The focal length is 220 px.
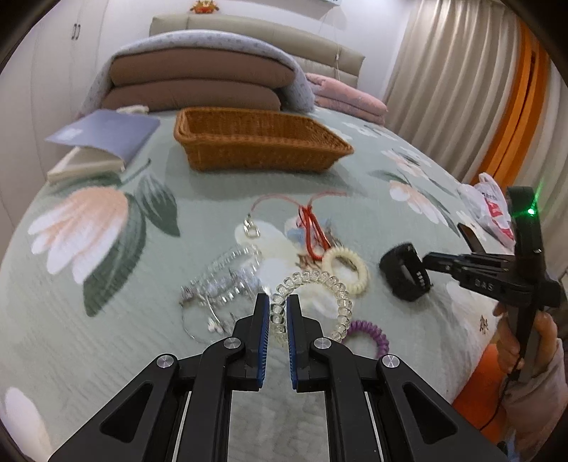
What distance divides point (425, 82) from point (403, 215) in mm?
2100

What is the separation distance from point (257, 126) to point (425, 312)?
438mm

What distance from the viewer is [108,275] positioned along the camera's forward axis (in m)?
0.152

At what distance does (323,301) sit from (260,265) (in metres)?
0.067

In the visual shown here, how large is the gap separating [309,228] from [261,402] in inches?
6.72

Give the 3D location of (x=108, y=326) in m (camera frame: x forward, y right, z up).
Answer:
(0.122, -0.133, -0.065)

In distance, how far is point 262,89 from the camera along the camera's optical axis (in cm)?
62.7

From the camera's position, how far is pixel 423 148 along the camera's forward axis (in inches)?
62.81

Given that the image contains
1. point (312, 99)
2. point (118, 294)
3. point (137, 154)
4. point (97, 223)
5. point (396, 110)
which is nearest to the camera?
point (118, 294)

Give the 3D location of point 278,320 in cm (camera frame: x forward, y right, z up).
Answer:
(11.3, -0.1, -4.2)

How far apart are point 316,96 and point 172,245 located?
1449 mm

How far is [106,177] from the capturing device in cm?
24.6

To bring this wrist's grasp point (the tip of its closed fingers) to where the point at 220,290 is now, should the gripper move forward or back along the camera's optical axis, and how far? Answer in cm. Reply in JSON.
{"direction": "forward", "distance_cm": 4.4}

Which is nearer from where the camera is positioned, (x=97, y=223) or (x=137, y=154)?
(x=97, y=223)

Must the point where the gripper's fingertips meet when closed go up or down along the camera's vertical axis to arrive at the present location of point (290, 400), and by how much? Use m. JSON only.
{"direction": "down", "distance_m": 0.075}

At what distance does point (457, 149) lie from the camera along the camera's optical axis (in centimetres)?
125.5

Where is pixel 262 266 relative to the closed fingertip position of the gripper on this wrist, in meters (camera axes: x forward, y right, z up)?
(0.072, -0.016, 0.013)

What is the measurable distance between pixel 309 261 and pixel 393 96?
2506 mm

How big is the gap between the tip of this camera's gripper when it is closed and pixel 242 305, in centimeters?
5.1

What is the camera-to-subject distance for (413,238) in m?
0.306

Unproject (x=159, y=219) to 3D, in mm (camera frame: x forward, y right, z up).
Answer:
(213, -130, 26)

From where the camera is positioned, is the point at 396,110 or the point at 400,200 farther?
the point at 396,110

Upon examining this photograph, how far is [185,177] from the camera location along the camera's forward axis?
11.04 inches

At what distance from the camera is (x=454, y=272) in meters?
0.170

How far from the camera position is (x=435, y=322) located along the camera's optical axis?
0.197 metres

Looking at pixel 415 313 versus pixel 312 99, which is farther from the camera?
pixel 312 99

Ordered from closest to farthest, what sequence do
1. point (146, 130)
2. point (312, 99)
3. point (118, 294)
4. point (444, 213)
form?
1. point (118, 294)
2. point (146, 130)
3. point (444, 213)
4. point (312, 99)
